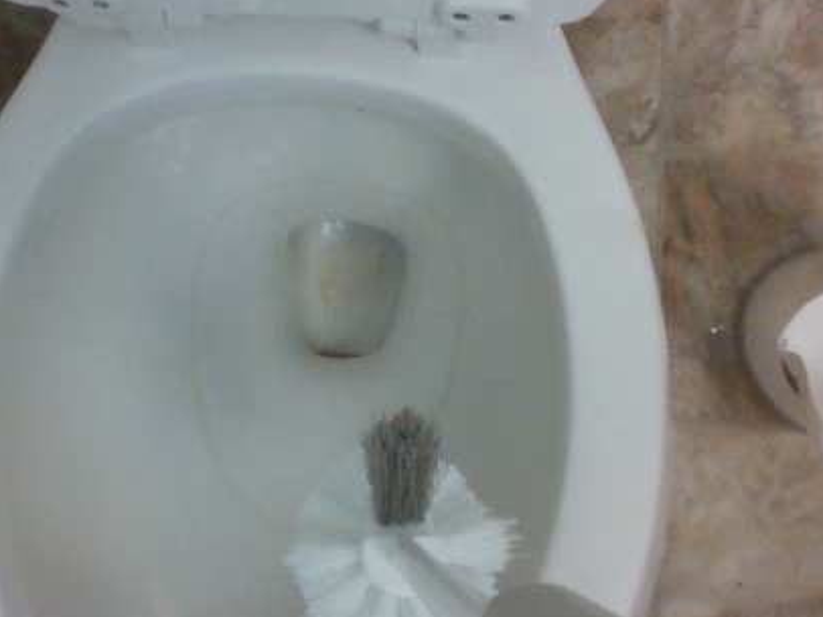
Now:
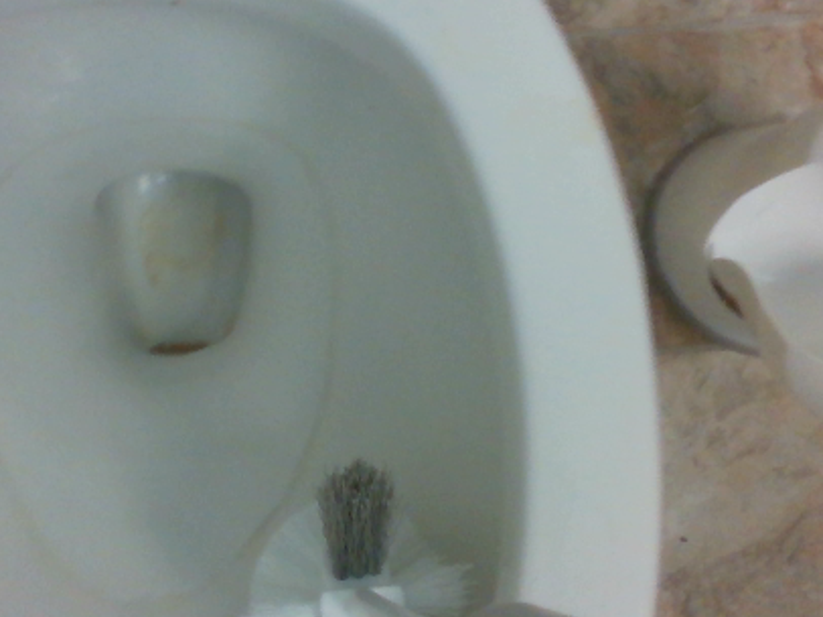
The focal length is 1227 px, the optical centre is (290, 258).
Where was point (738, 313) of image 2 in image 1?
[800, 398]
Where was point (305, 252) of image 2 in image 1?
[438, 302]
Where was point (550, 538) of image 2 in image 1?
[570, 507]
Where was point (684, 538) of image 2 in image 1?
[740, 584]
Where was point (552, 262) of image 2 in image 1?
[597, 319]
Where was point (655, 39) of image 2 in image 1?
[763, 166]
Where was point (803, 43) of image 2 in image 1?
out of view
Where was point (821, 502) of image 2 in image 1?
out of view
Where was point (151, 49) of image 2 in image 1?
[339, 140]
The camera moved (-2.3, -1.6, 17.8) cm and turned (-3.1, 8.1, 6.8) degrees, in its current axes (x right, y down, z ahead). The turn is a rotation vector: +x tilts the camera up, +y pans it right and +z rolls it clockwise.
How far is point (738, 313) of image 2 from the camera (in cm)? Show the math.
Match in image 1: (800, 398)
Lens distortion: small
Without the rotation = (800, 398) rotated by (3.1, -8.1, -6.8) degrees = (614, 278)
Disparity in x = 614 - 738 = -124 px
Pixels from centre = 614 - 290 = 324 px
Depth = (focal length · move right - pixels from centre · move ahead) / disparity = (1227 · (-2.3) - 324 · 17.8) / (-124) = (-2822.1 - 5767.2) / (-124) = -8589.3 / (-124) = 69.3 cm
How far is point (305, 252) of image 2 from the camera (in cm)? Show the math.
Match in image 1: (438, 302)
Lens distortion: small
Without the rotation = (438, 302) rotated by (3.1, -8.1, -6.8) degrees = (264, 228)
Disparity in x = 264 - 305 = -41 px
Pixels from centre = 264 - 290 = -26 px
Depth = (focal length · move right - pixels from centre · move ahead) / disparity = (1227 · (-2.3) - (-26) · 17.8) / (-41) = (-2822.1 - (-462.8)) / (-41) = -2359.3 / (-41) = 57.5 cm
